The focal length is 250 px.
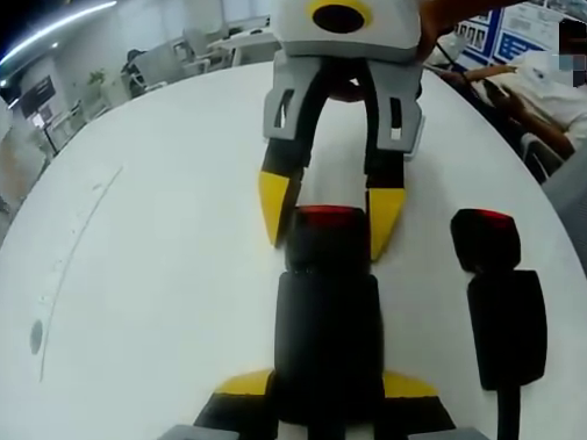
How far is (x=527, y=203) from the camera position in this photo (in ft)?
0.597

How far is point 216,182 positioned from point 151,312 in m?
0.129

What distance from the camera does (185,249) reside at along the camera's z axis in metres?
0.176

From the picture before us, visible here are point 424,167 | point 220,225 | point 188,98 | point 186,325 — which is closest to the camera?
point 186,325

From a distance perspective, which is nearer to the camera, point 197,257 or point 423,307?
point 423,307

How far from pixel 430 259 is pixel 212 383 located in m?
0.163

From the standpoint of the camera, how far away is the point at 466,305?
0.125 meters

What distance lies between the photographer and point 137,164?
0.280 m

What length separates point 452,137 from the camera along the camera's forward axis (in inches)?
10.32

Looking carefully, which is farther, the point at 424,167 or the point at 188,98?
the point at 188,98

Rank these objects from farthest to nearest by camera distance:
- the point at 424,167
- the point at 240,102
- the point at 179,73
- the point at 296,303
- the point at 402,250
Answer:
the point at 179,73
the point at 240,102
the point at 424,167
the point at 402,250
the point at 296,303

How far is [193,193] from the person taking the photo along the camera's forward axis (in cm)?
21.8

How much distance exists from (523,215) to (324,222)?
218 mm

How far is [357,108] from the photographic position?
1.023 ft

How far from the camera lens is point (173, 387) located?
11.0cm

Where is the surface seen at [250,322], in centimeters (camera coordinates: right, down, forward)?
(-2.7, 6.0, 13.5)

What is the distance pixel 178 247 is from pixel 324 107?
261 mm

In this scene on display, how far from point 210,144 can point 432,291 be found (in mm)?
273

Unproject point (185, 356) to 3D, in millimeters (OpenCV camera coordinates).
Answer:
(-69, 80, 122)

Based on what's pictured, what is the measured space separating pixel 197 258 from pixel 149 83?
8.398 ft

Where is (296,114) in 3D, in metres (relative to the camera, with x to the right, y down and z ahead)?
(0.001, -0.069, 0.149)

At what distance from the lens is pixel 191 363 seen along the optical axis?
0.120 m

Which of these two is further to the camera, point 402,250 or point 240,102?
point 240,102
